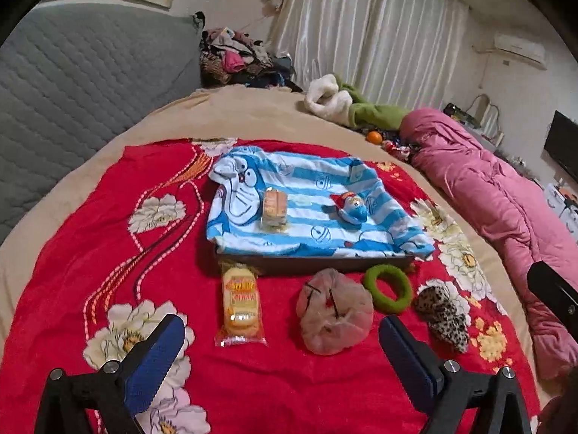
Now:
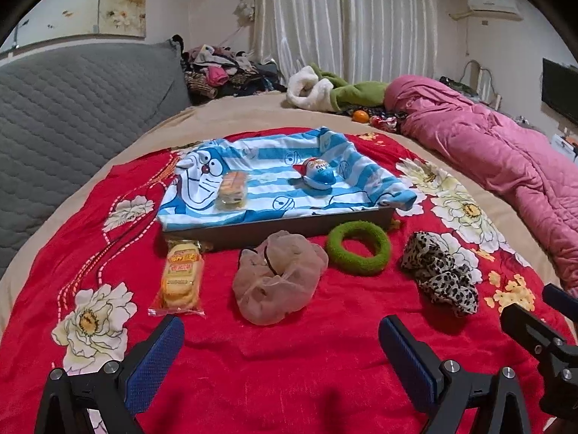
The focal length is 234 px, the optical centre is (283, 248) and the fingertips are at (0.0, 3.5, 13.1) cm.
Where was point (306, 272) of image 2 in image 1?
[363, 316]
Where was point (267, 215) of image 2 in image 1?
[319, 252]
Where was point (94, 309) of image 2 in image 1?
[144, 333]
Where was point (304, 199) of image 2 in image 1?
[338, 231]
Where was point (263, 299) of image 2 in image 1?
[326, 335]
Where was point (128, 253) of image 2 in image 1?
[168, 265]
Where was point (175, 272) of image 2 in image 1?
[239, 302]
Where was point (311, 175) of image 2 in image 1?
[347, 210]
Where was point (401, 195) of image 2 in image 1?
[424, 248]
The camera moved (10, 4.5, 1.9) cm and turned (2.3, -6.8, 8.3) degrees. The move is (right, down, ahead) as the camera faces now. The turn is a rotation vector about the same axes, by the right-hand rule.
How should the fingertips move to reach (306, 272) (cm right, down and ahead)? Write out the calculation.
In image 1: (363, 316)
Lens distortion: too large to triangulate
Depth by eye ≈ 19.0 cm
Right of the camera = (x − centre x) × depth ÷ focal length = (306 − 283) × 19.0 ÷ 234 = 1.9 cm
Down from the camera = (y − centre y) × depth ÷ focal length = (272 − 248) × 19.0 ÷ 234 = 1.9 cm
Offset = (right, down, depth) − fingertips = (1.9, 1.9, 19.0) − (0.0, 3.5, 13.1) = (1.9, -1.6, 5.9) cm
Between the fingers? no
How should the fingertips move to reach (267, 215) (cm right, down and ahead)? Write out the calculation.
In image 1: (319, 252)
Lens distortion: small
Corrected for the turn = (319, 252) rotated by (-2.3, 6.8, -8.3) degrees = (349, 254)
Disparity in x = 349 − 267 = 82 px
Pixels from centre = 349 − 283 = 66 px
Depth = (focal length × move right − pixels from centre × move ahead) ÷ disparity = (234 × 10 − 66 × 1.9) ÷ 82 = (2340 − 125.4) ÷ 82 = 2214.6 ÷ 82 = 27.0 cm
Right of the camera = (x − centre x) × depth ÷ focal length = (267 − 283) × 27.0 ÷ 234 = -1.8 cm
Down from the camera = (y − centre y) × depth ÷ focal length = (215 − 248) × 27.0 ÷ 234 = -3.8 cm
Offset = (right, down, depth) − fingertips = (-1.8, -3.8, 27.0) − (0.0, 3.5, 13.1) = (-1.8, -7.3, 13.9) cm
Between the fingers? no
